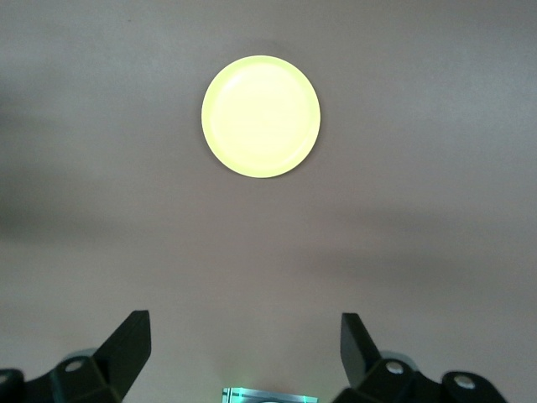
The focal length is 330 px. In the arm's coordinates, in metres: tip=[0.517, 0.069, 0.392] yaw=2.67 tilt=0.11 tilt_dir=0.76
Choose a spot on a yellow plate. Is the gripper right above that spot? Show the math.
Yellow plate: at (260, 109)
Where the gripper would land: (270, 186)
Error right in the image ≈ -0.014 m
Error up in the image ≈ 0.126 m
Image right, in the arm's axes = (cos(yaw), sin(yaw)) = (cos(2.67), sin(2.67)) = (-0.891, 0.454)
Image up, in the arm's axes = (-sin(yaw), cos(yaw)) = (-0.454, -0.891)
Move = error right * image right + error up * image up = -0.014 * (-0.891, 0.454) + 0.126 * (-0.454, -0.891) = (-0.045, -0.119) m
Goal = tip + move = (0.517, 0.069) + (-0.045, -0.119) = (0.472, -0.050) m
Distance to move = sqrt((-0.045)^2 + (-0.119)^2) = 0.127 m
Lined up (within 0.02 m)? 0.127 >= 0.02, so no
